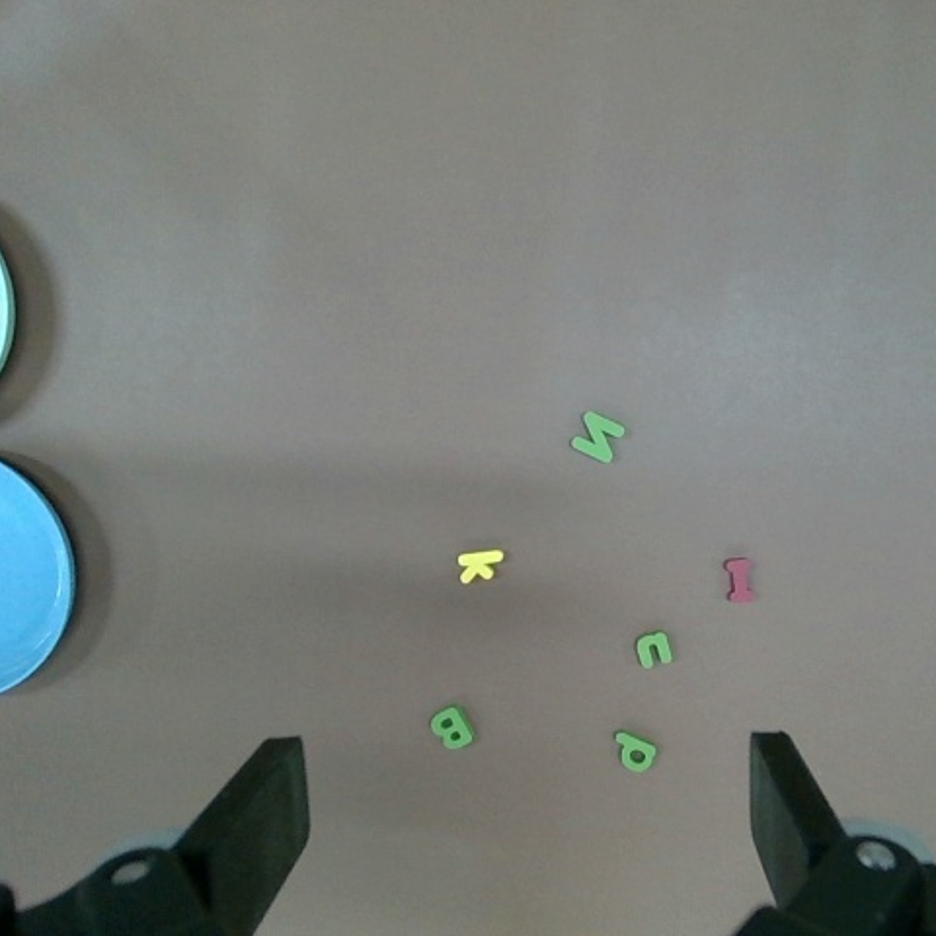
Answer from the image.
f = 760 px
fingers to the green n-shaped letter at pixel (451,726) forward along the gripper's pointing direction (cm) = 39.4
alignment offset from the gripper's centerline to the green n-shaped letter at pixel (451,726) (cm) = left: 8.3 / down: 18.2
